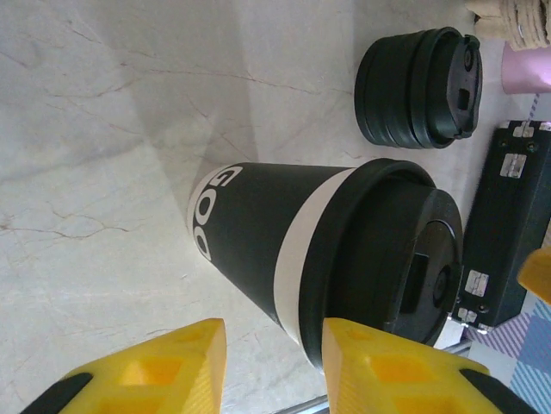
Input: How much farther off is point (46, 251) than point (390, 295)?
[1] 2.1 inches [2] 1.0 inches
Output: [1] 2.1 inches
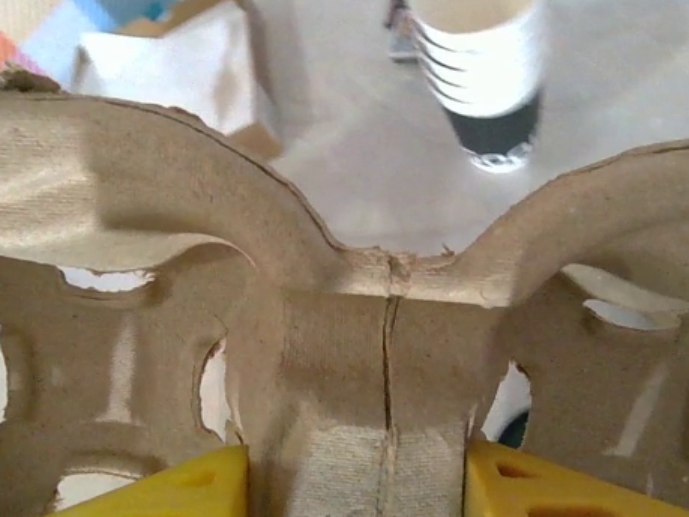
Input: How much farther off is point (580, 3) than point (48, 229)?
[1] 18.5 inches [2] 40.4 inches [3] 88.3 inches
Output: [1] 18.5 inches
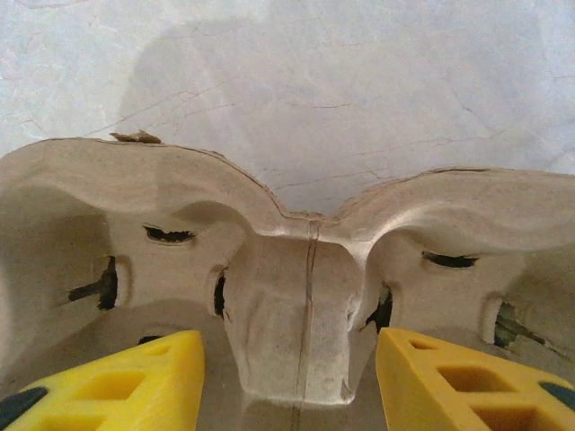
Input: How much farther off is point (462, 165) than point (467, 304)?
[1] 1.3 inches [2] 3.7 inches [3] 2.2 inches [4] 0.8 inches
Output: [1] 1.3 inches
